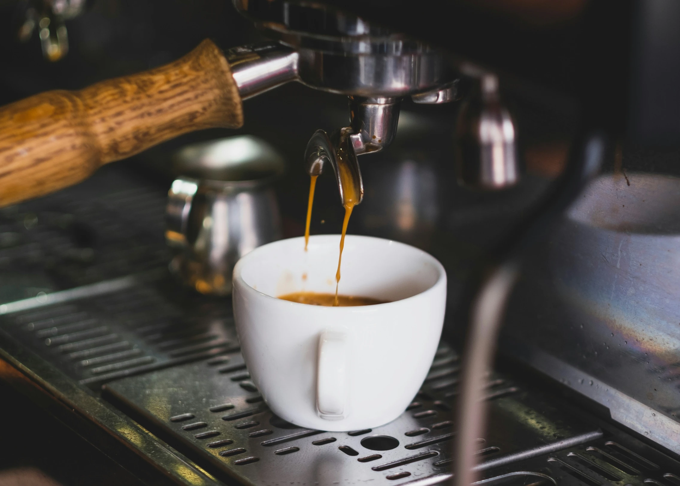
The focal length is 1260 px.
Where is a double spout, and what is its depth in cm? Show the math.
Position in the image: (354, 142)
Edges: (317, 175), (390, 99)
Size in pixels = sqrt((390 - 317)**2 + (175 - 99)**2) = 105 px
Actual size ~ 4.3 cm
Distance from the camera = focal length * actual size / size in pixels = 1260 * 4.3 / 105 = 51.6 cm
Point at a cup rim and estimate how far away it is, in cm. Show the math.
Position in the image: (338, 309)
Edges: (234, 272), (444, 274)
Size in pixels = sqrt((444 - 234)**2 + (274 - 272)**2) = 210 px
Actual size ~ 9.0 cm
Distance from the camera = focal length * actual size / size in pixels = 1260 * 9.0 / 210 = 54.0 cm
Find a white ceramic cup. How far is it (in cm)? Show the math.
Position in the image: (339, 339)
Edges: (239, 331), (443, 322)
Size in pixels = sqrt((443 - 239)**2 + (331 - 322)**2) = 204 px
Actual size ~ 8.6 cm
Distance from the camera = focal length * actual size / size in pixels = 1260 * 8.6 / 204 = 53.1 cm
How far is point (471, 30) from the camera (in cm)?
38.9
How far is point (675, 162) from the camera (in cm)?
49.4
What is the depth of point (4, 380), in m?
0.594
